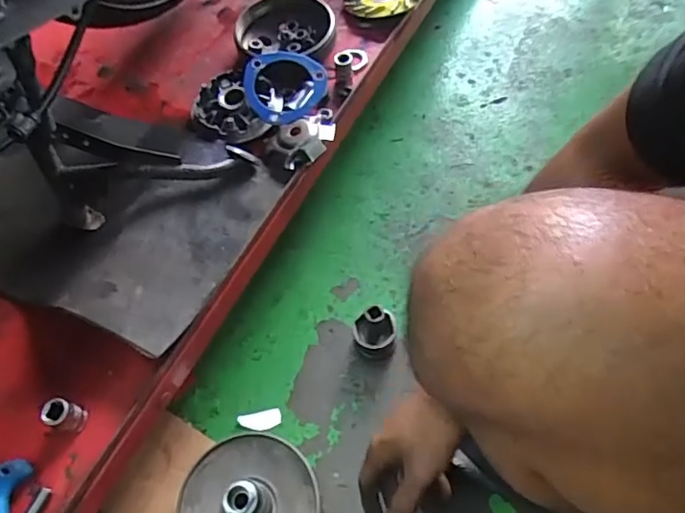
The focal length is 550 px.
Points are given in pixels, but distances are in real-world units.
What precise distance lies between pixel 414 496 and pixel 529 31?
2.558 feet

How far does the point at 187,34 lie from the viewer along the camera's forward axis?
0.762 meters

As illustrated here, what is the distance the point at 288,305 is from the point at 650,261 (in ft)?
1.776

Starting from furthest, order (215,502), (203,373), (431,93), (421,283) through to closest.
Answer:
(431,93) → (203,373) → (215,502) → (421,283)

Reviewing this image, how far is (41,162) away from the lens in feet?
1.847

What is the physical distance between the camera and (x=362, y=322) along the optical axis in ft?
2.129

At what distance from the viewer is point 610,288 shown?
19.3cm

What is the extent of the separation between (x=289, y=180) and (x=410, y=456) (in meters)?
0.311

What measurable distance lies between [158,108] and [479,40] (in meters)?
0.546

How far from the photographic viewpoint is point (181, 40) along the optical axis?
755 mm

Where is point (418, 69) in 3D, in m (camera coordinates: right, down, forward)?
(0.125, -0.309, 0.895)

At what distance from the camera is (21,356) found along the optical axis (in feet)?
1.785

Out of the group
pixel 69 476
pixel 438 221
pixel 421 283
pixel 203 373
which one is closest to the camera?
pixel 421 283

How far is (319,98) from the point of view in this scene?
67.2cm

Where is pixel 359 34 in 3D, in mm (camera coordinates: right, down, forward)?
(22, -301, 729)

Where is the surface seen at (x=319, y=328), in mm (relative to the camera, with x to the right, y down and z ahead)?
(-29, 91, 699)

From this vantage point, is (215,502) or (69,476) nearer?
(69,476)

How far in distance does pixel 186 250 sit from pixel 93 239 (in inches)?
4.41

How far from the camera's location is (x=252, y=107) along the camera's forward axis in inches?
25.50

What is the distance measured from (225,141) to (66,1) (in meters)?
0.219

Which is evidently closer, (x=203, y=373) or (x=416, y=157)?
(x=203, y=373)

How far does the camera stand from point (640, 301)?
0.192 metres

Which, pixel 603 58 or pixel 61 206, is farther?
pixel 603 58
